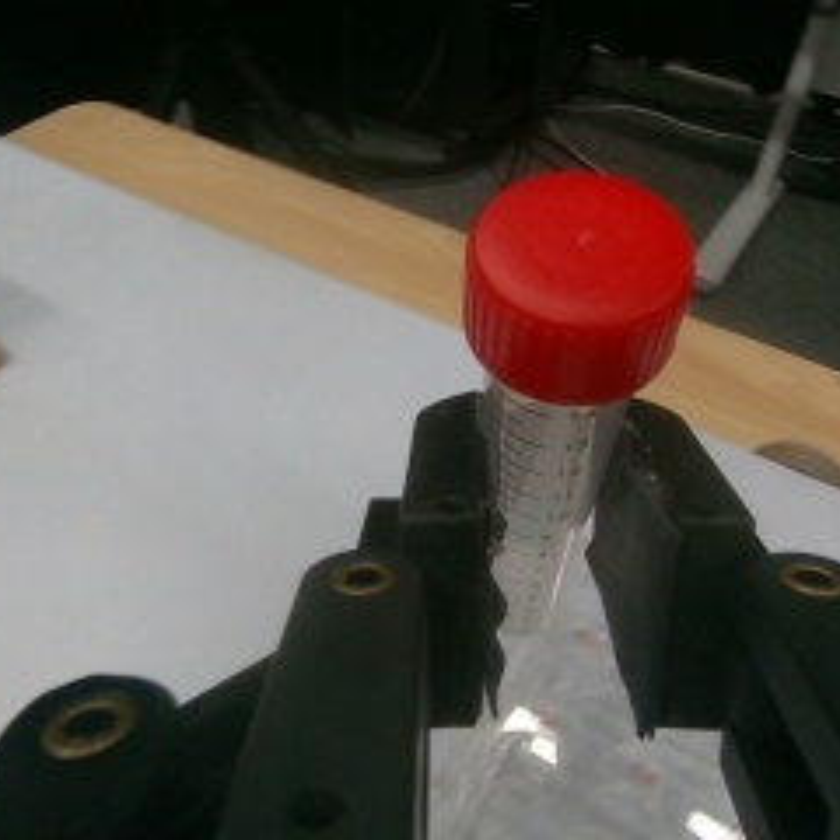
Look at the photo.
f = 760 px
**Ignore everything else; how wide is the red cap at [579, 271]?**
About 1.6 centimeters.

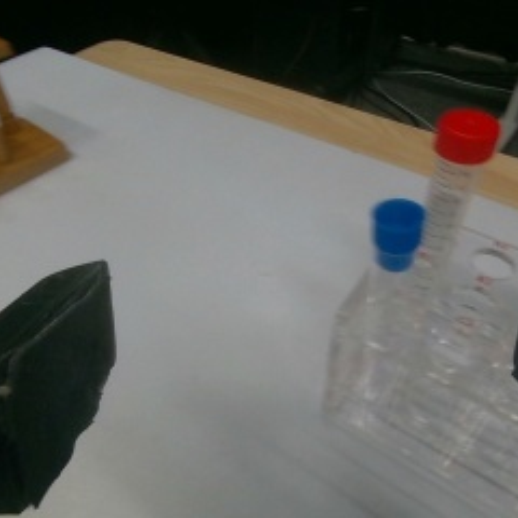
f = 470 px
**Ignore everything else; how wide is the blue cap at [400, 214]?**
About 1.4 centimeters.

